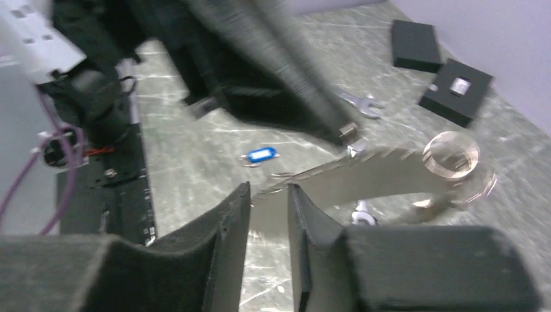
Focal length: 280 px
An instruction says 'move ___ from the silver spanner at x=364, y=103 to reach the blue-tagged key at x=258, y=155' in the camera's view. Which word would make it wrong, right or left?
right
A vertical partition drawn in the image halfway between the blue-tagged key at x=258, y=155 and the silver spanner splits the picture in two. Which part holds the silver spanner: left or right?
right
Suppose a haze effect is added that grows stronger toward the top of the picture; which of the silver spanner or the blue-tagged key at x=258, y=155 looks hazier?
the silver spanner
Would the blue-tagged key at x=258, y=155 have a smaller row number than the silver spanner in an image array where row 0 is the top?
no
